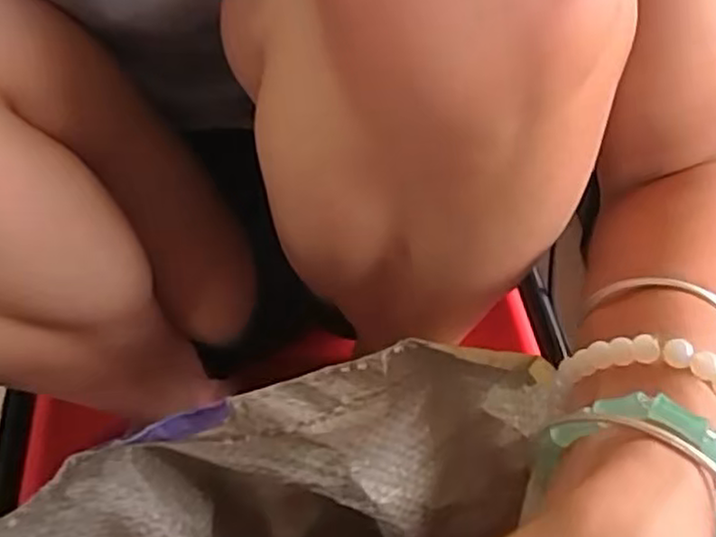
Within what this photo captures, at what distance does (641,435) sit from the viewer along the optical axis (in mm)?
150

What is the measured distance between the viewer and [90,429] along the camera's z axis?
1.560 feet

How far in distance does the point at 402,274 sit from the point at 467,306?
3.6 cm

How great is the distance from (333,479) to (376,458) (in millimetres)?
19

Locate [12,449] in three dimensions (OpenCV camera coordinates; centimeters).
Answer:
(-21.4, 11.3, 48.1)

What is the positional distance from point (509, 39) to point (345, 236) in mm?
102

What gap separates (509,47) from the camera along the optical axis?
155 millimetres

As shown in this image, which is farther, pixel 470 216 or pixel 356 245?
pixel 356 245

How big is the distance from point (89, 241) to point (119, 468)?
11.3cm

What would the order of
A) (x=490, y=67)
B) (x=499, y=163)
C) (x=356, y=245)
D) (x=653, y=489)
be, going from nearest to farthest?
(x=653, y=489)
(x=490, y=67)
(x=499, y=163)
(x=356, y=245)

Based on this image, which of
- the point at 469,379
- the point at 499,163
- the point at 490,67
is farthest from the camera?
the point at 469,379

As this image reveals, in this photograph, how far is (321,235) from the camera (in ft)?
0.792

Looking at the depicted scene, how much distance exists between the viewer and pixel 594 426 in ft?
0.544

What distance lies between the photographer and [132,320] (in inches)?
12.00

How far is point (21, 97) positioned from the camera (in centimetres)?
21.1

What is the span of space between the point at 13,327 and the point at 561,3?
214mm

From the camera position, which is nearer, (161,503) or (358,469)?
(358,469)

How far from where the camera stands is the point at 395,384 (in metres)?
0.275

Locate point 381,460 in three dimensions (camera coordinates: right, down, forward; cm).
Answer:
(1.1, 7.7, 28.5)

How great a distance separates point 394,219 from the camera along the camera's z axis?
0.734 feet

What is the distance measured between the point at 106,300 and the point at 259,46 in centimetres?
12.0

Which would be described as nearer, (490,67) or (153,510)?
(490,67)

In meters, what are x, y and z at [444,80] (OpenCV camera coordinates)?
(0.020, -0.044, 0.159)
